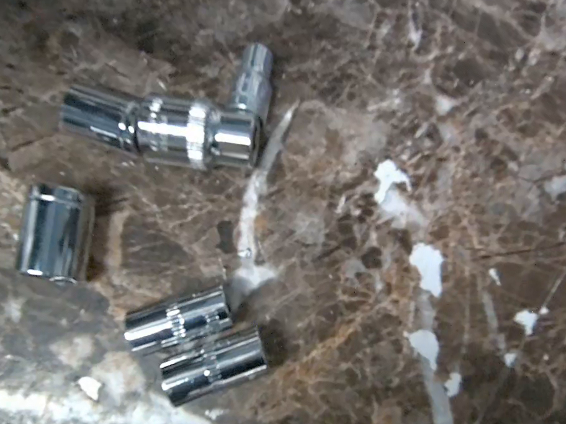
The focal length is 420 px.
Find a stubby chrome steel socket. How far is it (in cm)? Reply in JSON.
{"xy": [228, 360], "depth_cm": 10.0}
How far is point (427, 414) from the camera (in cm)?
10.6
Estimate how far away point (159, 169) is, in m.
0.12
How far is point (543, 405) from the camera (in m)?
0.11
